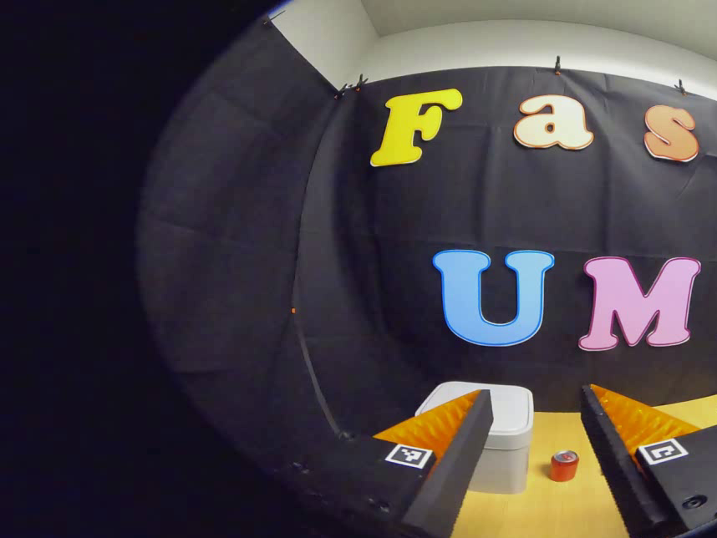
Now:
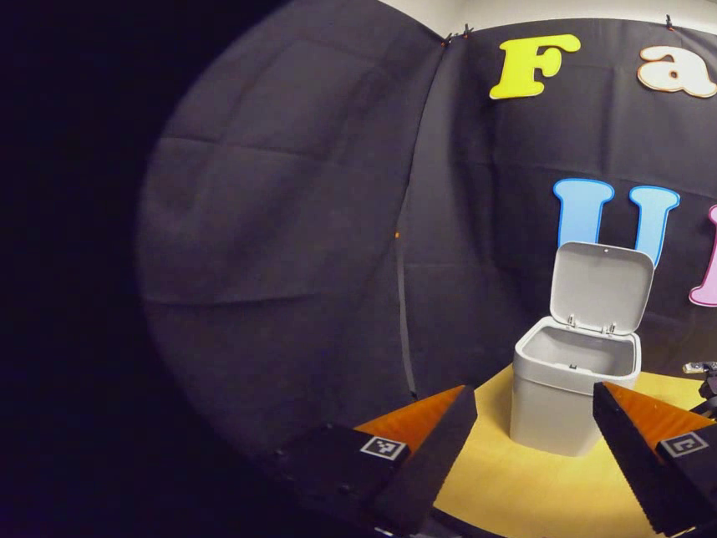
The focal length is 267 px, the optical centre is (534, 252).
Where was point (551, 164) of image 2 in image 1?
[429, 236]
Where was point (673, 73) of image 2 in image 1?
[550, 127]
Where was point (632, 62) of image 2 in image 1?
[511, 117]
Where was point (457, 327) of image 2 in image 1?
[368, 395]
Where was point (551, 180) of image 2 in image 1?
[430, 253]
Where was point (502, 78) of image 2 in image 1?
[383, 143]
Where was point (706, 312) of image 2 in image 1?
[600, 355]
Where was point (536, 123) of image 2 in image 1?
[413, 193]
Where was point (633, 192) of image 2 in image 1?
[509, 258]
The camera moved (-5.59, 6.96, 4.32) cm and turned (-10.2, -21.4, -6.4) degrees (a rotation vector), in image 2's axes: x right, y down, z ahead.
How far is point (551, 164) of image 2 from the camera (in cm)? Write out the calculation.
Same point in image 1: (429, 236)
Lens distortion: too large to triangulate
Estimated depth ~ 69.9 cm
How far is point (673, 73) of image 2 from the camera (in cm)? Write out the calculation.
Same point in image 1: (550, 127)
Lens distortion: too large to triangulate
Estimated depth ~ 52.7 cm
